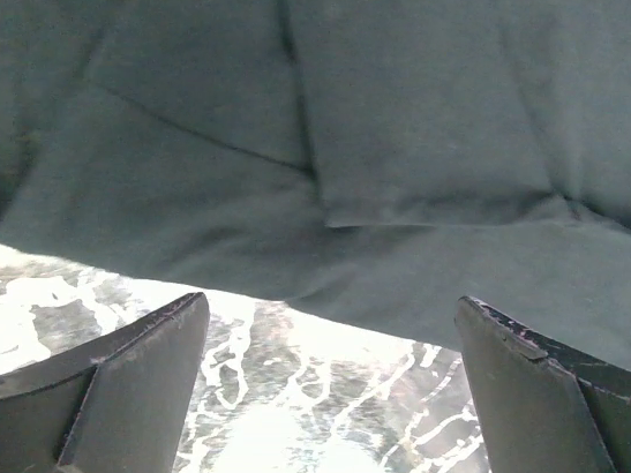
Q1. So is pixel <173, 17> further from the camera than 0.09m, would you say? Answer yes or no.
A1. Yes.

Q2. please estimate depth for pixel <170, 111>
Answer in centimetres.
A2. Approximately 17.6cm.

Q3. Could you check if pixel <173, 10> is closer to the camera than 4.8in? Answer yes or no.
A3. No.

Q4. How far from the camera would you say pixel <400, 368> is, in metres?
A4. Approximately 0.266m.

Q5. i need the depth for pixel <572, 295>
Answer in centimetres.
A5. Approximately 27.8cm.

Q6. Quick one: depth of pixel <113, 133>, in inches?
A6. Approximately 6.9in.

